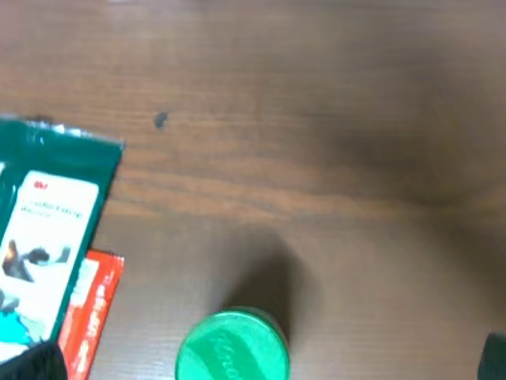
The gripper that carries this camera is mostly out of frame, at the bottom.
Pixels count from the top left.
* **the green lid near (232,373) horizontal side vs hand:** left
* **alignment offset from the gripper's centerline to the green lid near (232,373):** left 1.9 centimeters, then down 9.5 centimeters
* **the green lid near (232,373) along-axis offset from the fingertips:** 9.7 centimeters
